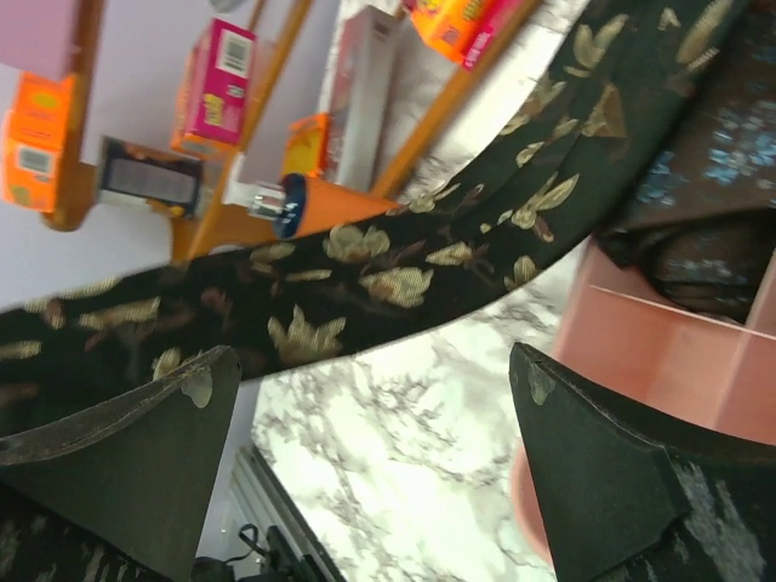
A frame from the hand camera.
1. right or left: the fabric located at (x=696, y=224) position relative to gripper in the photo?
right
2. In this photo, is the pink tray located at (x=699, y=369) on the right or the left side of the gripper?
right
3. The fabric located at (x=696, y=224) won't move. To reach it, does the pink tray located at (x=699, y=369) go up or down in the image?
up
